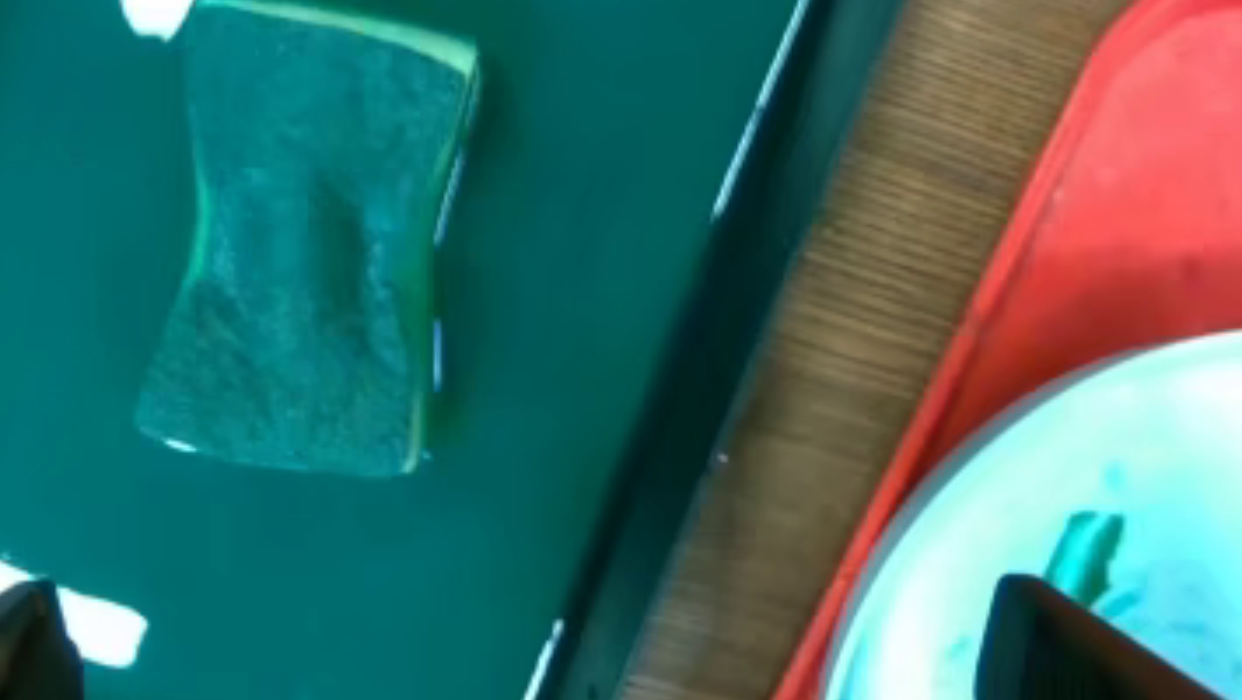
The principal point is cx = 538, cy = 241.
### Where is the sponge located with respect to the camera? Answer as x, y, z in meters, with axes x right, y down, z forward.
(-0.042, -0.001, 0.221)

